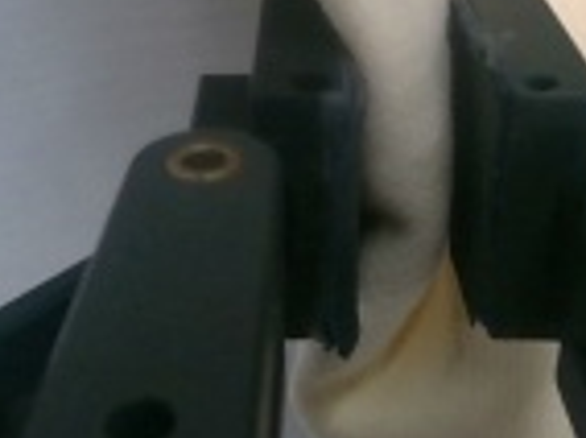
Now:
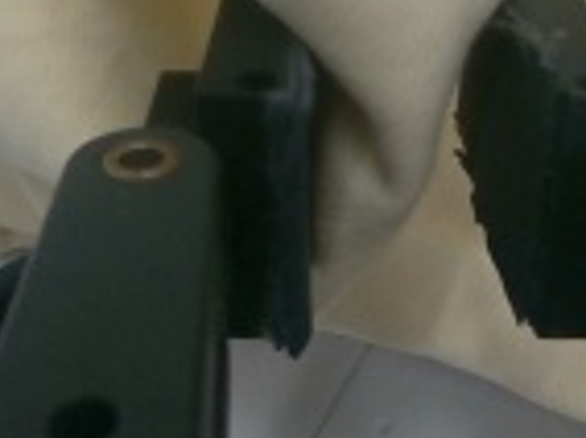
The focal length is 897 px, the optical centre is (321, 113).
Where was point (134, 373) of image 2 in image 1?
on the gripper
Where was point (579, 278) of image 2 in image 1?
on the gripper
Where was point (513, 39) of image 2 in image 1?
on the gripper
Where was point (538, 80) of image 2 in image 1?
on the gripper
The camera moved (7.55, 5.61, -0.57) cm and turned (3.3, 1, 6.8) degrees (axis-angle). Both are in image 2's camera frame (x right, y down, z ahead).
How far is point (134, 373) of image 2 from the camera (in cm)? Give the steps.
Match in image 1: it moves with the camera, so can't triangulate
Estimated depth ~ 4.9 cm
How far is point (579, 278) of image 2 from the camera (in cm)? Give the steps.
Match in image 1: it moves with the camera, so can't triangulate
Estimated depth ~ 7.8 cm
